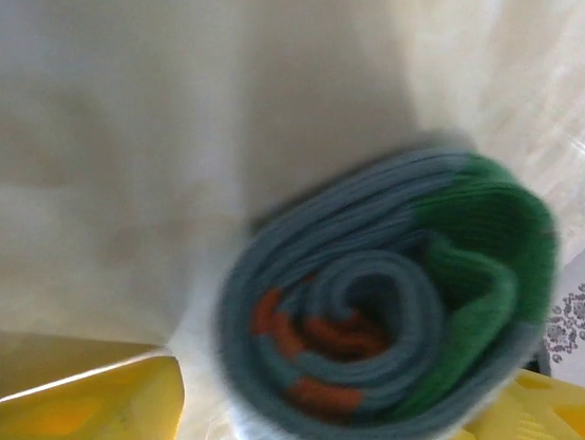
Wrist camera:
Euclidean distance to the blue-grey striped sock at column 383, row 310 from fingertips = 0.9 inches.
